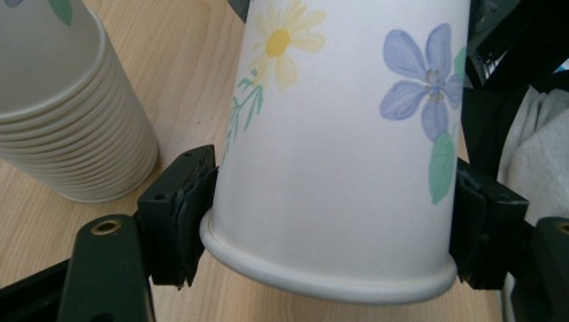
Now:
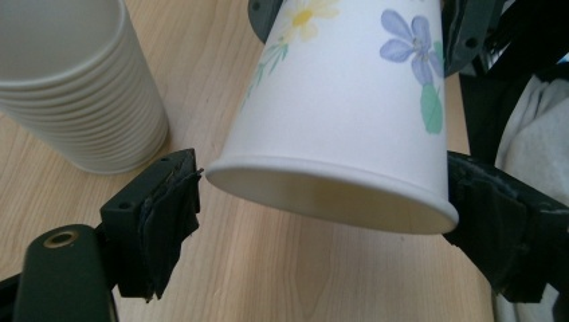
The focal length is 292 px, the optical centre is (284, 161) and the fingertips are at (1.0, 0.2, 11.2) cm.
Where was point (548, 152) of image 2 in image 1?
[551, 166]
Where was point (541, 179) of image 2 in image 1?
[546, 194]
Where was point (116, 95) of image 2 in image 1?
[100, 122]
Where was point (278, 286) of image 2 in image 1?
[274, 317]
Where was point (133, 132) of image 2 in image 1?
[121, 158]
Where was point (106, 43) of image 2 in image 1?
[85, 71]
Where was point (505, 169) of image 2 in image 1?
[507, 184]
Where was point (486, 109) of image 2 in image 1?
[485, 121]
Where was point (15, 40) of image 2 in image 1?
out of view
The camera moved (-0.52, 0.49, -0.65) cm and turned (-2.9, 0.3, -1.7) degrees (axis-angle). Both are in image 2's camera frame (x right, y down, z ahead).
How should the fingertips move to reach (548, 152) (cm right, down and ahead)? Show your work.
Match in image 1: (551, 166)
Lens distortion: small
With the camera's turn undone = (551, 166) rotated by (2.9, -0.3, 1.7) degrees = (548, 159)
Disparity in y = 159 − 152 = 7 px, too small to triangulate
Estimated depth ≈ 20.8 cm
Right of the camera ≈ 19.0 cm
Down from the camera ≈ -0.6 cm
Offset = (right, down, depth) − fingertips = (19.0, -0.6, 20.8) − (1.0, 0.2, 11.2) = (18.0, -0.8, 9.6) cm
Would the fingertips close on that exact spot? no
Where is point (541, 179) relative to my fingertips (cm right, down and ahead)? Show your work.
Match in image 1: (546, 194)
Lens distortion: small
With the camera's turn undone = (546, 194) rotated by (2.9, -0.3, 1.7) degrees = (541, 187)
Disparity in y = 187 − 179 = 8 px, too small to triangulate
Estimated depth ≈ 20.3 cm
Right of the camera ≈ 18.1 cm
Down from the camera ≈ 1.3 cm
Offset = (right, down, depth) − fingertips = (18.1, 1.3, 20.3) − (1.0, 0.2, 11.2) = (17.1, 1.1, 9.1) cm
Would the fingertips close on that exact spot? no
